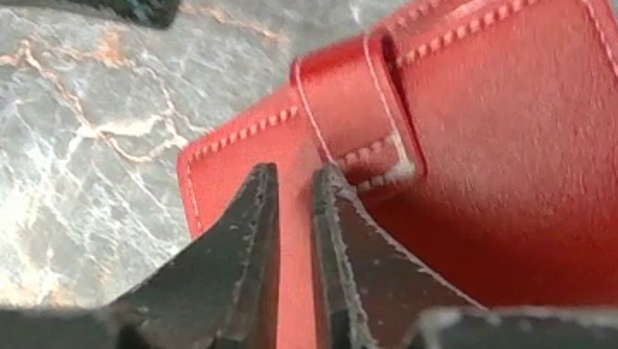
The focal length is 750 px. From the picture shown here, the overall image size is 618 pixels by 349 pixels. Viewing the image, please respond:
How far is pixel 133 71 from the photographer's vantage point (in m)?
0.228

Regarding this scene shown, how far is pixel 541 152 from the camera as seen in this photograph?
0.129 meters

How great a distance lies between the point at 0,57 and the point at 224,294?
21.7 centimetres

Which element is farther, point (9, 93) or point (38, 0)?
point (9, 93)

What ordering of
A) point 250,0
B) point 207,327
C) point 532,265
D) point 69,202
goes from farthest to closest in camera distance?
point 69,202
point 250,0
point 532,265
point 207,327

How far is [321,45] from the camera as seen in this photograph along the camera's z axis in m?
0.190

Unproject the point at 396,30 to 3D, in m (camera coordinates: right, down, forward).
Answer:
(0.019, -0.031, 0.158)

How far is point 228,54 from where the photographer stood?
0.207 meters

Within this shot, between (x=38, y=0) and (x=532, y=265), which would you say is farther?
(x=38, y=0)

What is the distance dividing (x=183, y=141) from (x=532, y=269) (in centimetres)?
11.4

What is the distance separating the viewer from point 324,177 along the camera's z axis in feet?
0.444

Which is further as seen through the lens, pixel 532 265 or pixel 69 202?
pixel 69 202

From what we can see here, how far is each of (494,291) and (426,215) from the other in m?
0.018

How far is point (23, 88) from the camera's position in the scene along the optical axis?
25.9cm

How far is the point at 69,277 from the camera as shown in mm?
238

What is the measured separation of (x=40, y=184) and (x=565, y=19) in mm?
185

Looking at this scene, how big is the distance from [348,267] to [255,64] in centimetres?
11.5

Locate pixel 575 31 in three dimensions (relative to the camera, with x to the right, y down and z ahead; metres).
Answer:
(0.045, -0.024, 0.124)

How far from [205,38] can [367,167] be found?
8.7cm

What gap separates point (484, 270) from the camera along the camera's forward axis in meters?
0.136

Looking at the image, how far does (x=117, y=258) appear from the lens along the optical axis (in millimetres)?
226

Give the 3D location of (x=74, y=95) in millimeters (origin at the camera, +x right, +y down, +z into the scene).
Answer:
(-77, -26, 243)

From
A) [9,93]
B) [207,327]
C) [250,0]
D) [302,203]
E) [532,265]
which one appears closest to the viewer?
[207,327]
